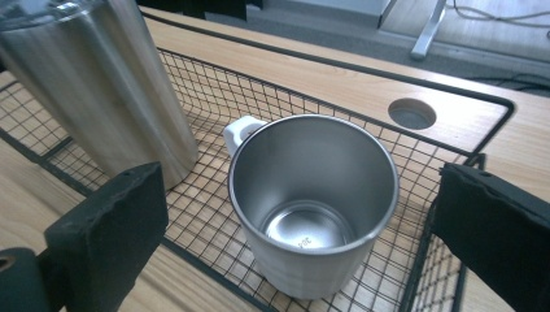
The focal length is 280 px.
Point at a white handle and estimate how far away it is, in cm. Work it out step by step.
Location: (239, 129)
Edge pixels: (225, 145), (253, 117)
Size in the image = √((253 - 225)² + (145 - 117)²) = 40 px
Physical size ≈ 2.7 cm
Depth = focal length × physical size / size in the image = 280 × 2.7 / 40 = 18.9 cm
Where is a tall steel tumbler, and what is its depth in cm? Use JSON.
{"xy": [79, 53], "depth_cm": 16.6}
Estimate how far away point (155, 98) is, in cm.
21.3
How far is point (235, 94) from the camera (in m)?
0.349
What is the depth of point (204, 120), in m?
0.323
